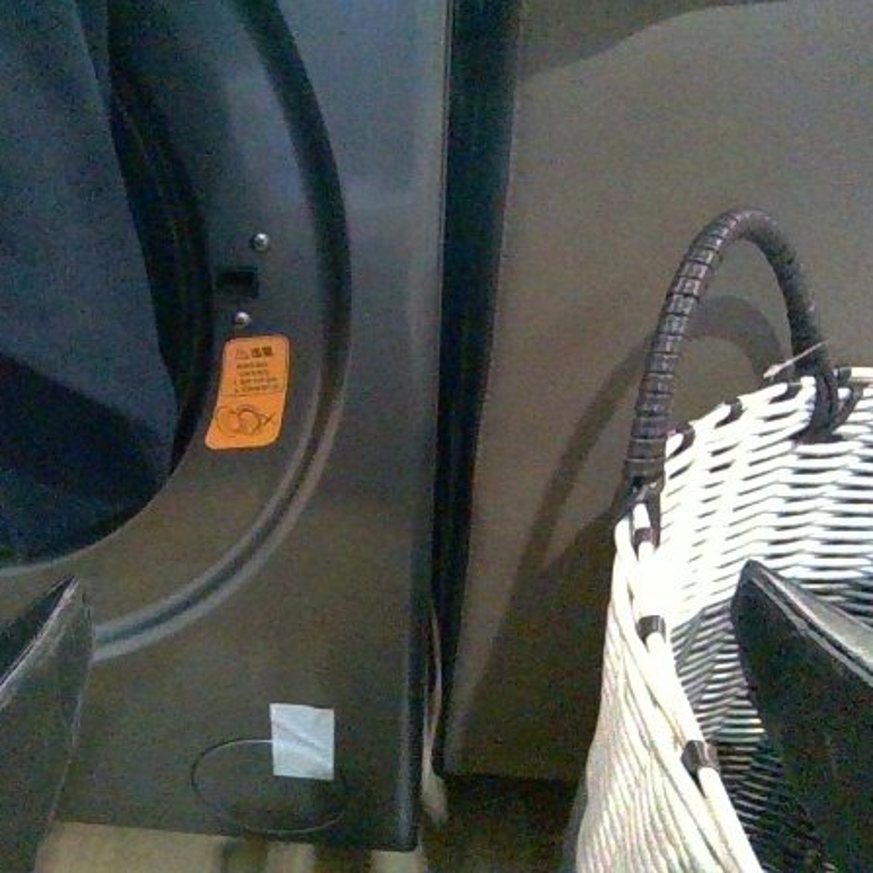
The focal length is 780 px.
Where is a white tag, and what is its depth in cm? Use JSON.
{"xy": [301, 731], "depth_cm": 50.2}
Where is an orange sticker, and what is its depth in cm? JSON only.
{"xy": [249, 409], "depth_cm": 37.6}
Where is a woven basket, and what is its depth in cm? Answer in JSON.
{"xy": [819, 477], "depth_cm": 35.6}
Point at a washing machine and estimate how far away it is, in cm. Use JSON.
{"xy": [258, 688], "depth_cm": 48.2}
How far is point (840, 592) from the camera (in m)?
0.404
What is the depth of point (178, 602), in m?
0.450
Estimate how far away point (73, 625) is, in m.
0.098
